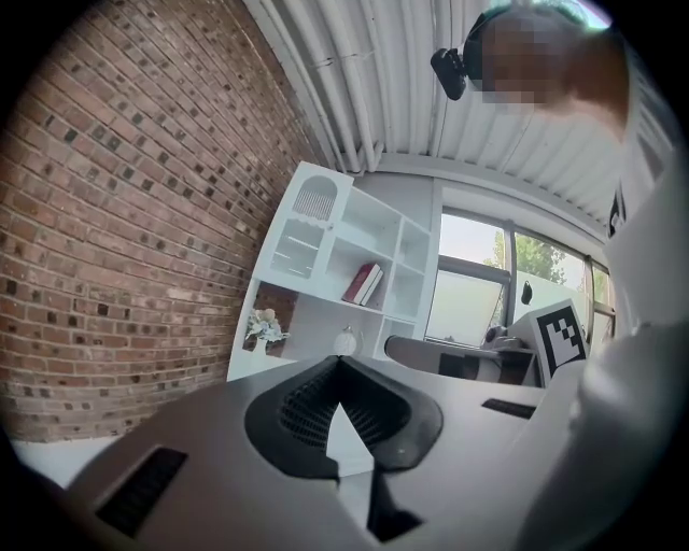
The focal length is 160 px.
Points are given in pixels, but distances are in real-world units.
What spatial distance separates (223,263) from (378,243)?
3.239 ft

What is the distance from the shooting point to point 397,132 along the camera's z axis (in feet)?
4.102

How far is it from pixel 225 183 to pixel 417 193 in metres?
1.601

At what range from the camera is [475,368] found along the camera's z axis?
103 mm

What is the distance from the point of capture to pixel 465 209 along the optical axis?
1.539 meters

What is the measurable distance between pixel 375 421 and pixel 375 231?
119.9 centimetres

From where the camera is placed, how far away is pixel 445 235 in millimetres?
1637

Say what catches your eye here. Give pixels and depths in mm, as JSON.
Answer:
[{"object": "arched slatted panel", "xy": [313, 203], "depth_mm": 764}]

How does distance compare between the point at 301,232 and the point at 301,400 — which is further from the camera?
the point at 301,232

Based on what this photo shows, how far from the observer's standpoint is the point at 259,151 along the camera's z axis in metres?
0.735

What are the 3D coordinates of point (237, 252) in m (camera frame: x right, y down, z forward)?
(-0.581, -0.126, 0.804)

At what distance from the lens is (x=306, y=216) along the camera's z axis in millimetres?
738

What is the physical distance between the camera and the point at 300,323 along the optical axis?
4.742ft

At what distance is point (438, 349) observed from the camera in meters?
0.121

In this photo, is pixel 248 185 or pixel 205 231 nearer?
pixel 205 231

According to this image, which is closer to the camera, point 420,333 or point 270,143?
point 270,143

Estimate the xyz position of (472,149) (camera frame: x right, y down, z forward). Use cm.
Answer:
(126.0, -123.1, 108.9)

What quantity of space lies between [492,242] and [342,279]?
5.965 feet
